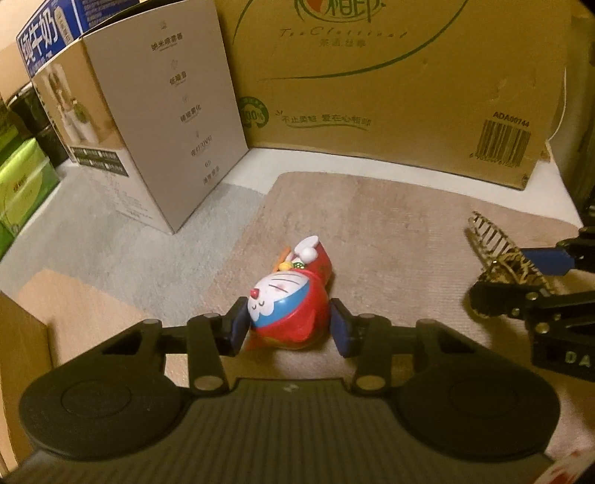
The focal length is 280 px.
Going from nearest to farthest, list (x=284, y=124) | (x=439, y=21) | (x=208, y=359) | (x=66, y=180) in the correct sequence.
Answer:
(x=208, y=359) < (x=439, y=21) < (x=284, y=124) < (x=66, y=180)

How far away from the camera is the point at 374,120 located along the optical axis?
23.4 centimetres

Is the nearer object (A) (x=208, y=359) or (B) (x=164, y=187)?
(A) (x=208, y=359)

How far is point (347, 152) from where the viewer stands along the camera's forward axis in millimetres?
273

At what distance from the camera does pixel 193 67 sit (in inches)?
7.38

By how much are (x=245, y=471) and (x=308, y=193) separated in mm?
225

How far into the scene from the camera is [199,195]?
0.248 meters

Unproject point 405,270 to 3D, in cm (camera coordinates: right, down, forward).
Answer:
(8.2, 2.5, 18.5)

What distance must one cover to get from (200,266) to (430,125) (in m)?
0.233

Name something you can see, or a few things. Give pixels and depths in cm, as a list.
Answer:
- brown mat [391, 231]: 20.8 cm

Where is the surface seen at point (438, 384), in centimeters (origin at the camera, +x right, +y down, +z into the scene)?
(3.6, 3.6, 5.4)

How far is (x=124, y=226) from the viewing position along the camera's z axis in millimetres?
247

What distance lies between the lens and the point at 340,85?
0.713 feet

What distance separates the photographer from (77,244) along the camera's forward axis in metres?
0.241

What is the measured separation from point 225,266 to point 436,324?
0.155 meters

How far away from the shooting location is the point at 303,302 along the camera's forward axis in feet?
0.419

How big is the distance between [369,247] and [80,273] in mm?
267

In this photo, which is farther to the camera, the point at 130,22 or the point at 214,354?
the point at 130,22
